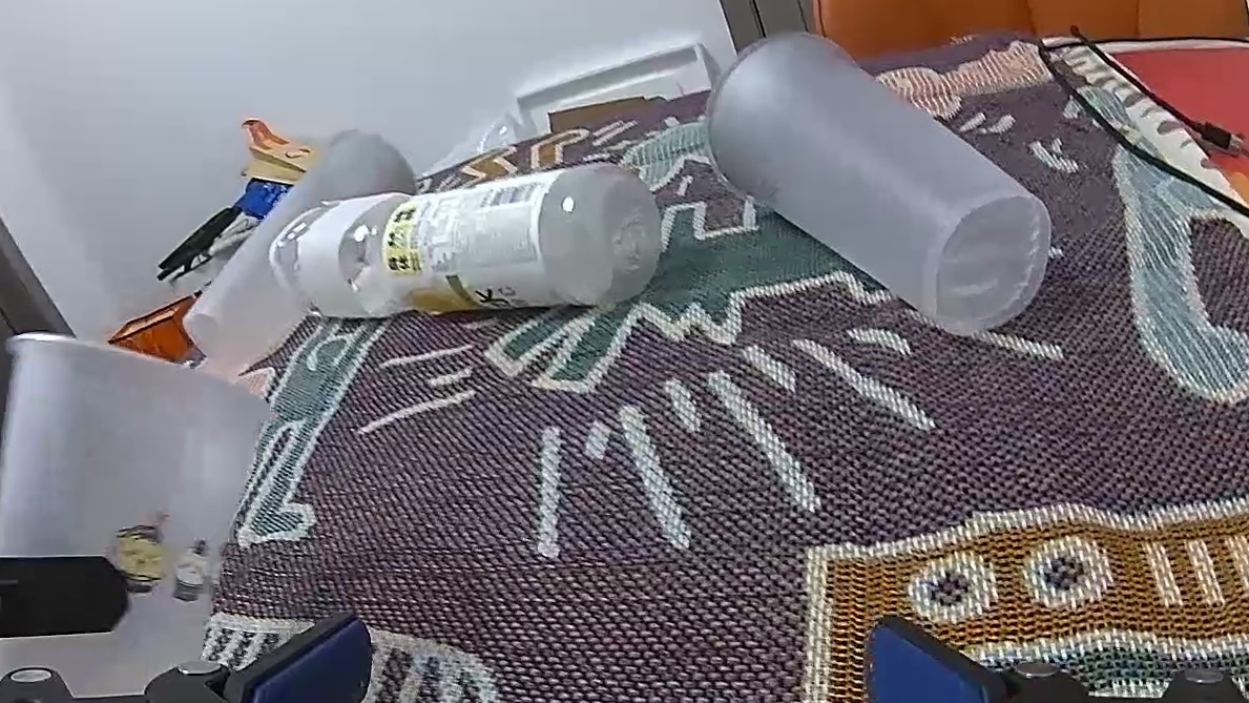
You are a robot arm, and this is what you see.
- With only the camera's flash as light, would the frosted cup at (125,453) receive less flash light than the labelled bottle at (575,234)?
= no
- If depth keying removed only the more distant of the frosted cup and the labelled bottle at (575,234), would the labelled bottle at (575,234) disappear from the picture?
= yes
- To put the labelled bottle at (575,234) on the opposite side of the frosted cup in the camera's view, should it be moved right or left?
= left
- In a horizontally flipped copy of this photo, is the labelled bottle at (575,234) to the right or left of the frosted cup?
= left
